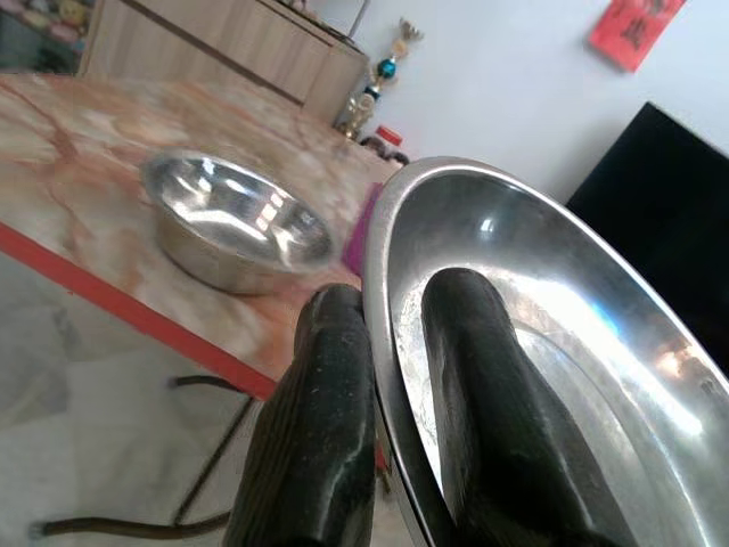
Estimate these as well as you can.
Q1. For this image, determine the depth of the steel plate @ (568,343).
A1. around 192mm

Q2. Depth to the spot at (412,466), please.
A2. around 70mm

Q3. Hey, which is nearer the camera, the spot at (525,317) or the steel bowl @ (235,218)?
A3. the spot at (525,317)

Q4. For this image, determine the depth of the spot at (379,205).
A4. around 116mm

